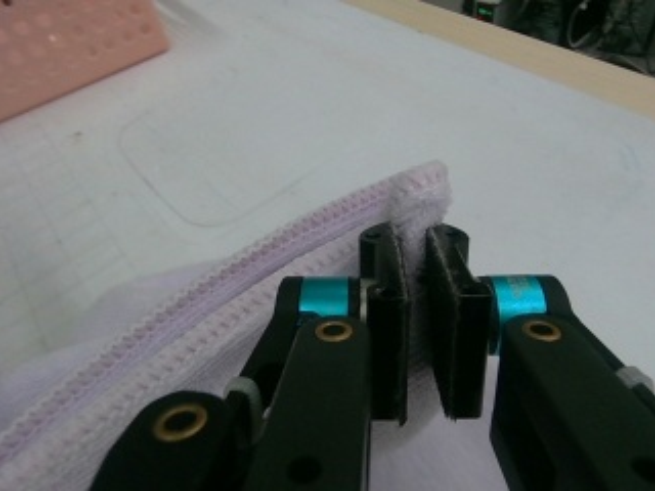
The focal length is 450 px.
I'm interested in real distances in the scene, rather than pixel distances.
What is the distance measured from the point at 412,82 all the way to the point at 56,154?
0.802 ft

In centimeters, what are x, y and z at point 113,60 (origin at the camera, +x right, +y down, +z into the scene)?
(-16.9, -14.8, 36.7)

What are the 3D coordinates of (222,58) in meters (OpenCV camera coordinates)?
(-0.084, -0.152, 0.366)

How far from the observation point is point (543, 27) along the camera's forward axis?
148.3cm

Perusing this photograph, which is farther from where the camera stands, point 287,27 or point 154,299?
point 287,27

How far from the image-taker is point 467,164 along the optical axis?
23.7cm

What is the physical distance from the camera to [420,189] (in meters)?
0.12

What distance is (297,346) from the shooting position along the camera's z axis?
6.7 cm

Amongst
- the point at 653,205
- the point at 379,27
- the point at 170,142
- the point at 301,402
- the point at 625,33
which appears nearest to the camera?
the point at 301,402

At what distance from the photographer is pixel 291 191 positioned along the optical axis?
0.25m

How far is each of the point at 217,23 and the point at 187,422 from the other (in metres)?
0.43

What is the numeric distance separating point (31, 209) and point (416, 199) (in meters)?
0.25

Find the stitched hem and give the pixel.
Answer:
[269, 250]

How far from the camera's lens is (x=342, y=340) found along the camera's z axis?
68 mm

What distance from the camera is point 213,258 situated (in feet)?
0.74

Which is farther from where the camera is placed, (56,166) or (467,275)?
(56,166)

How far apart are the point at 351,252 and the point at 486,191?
0.12 metres

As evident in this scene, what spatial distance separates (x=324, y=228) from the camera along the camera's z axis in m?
0.13
